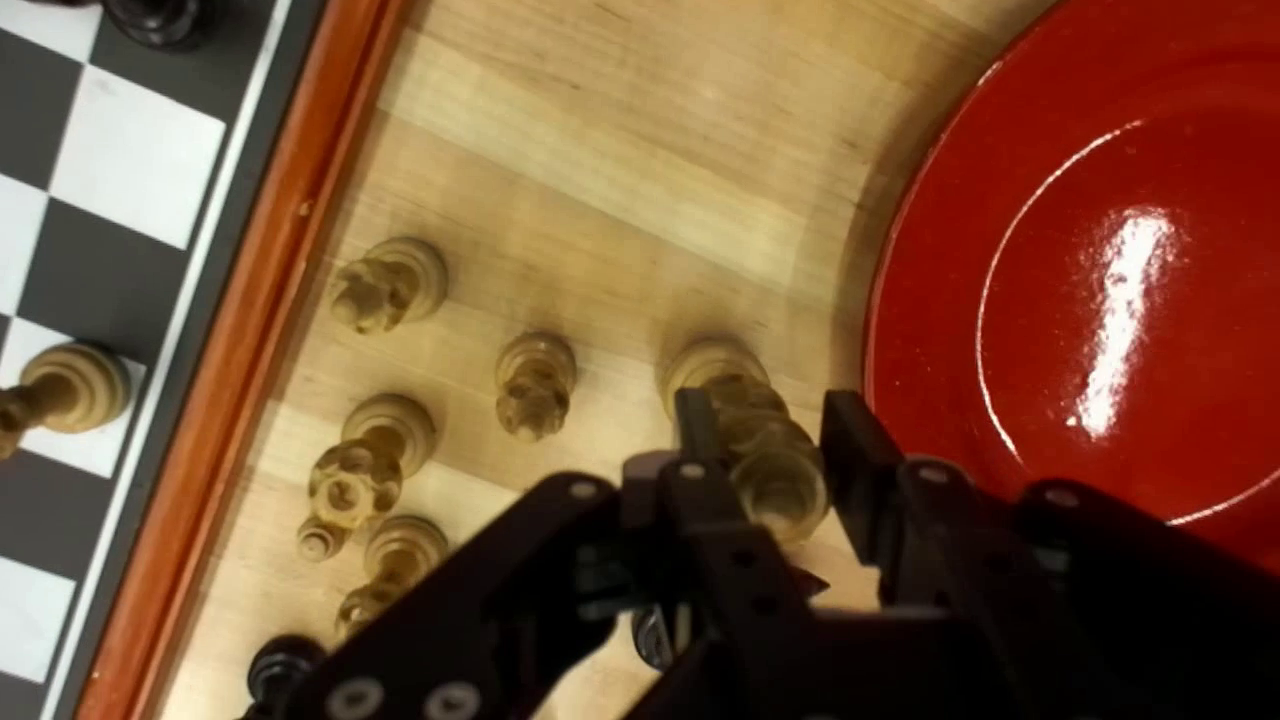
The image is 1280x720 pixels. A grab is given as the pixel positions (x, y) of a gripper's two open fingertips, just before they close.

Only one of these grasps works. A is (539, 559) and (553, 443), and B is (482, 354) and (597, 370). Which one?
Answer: B

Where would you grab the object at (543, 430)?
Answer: [[469, 372], [603, 398]]

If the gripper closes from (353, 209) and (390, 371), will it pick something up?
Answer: Yes

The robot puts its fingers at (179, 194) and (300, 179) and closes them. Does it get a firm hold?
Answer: No

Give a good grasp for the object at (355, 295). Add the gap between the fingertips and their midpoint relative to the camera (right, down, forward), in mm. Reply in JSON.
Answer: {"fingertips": [[340, 223], [420, 355]], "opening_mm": 42, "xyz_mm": [-74, -20, 209]}

